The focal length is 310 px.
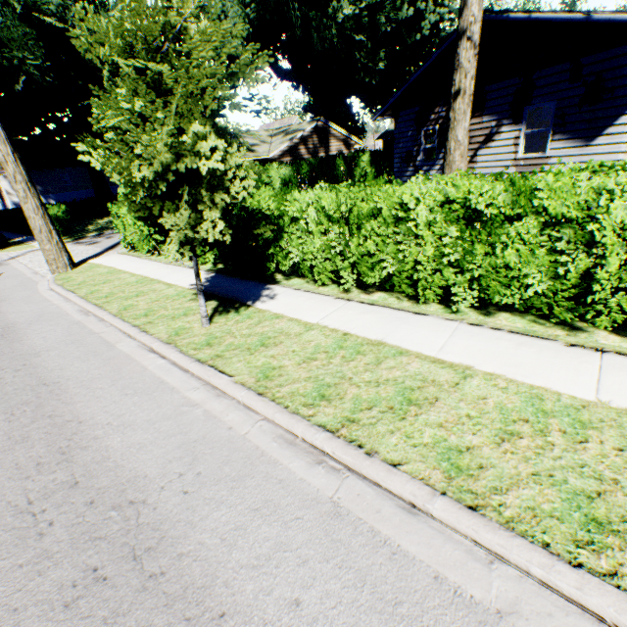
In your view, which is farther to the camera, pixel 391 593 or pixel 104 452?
pixel 104 452

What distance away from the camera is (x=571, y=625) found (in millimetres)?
1986

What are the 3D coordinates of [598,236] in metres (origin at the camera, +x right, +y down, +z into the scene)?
(3.71, -1.00, 4.09)

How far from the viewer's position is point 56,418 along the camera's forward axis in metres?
4.50

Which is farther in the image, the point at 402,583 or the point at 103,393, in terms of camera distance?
the point at 103,393

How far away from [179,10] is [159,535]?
5980mm

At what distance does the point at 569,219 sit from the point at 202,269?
9.39 m

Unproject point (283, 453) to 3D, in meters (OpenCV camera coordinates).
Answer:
(-0.33, 1.54, 3.46)

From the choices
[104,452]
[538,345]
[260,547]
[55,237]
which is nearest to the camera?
[260,547]

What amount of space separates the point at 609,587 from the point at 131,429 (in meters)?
4.78

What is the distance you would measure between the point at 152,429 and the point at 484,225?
5.68 m

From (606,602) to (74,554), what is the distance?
403 centimetres

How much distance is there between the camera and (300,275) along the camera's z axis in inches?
347

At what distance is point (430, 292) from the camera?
231 inches

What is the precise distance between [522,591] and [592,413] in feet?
6.62

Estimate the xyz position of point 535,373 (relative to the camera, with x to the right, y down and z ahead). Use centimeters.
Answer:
(277, 75, 392)

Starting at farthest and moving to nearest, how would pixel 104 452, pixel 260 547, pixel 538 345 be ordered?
pixel 538 345 > pixel 104 452 > pixel 260 547

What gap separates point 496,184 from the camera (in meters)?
4.98

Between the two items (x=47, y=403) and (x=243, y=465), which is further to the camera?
(x=47, y=403)

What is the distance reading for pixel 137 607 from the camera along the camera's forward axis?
92.7 inches

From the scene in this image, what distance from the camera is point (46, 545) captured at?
9.41 ft

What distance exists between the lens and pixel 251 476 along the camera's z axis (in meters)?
3.25

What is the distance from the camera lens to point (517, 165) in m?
11.5
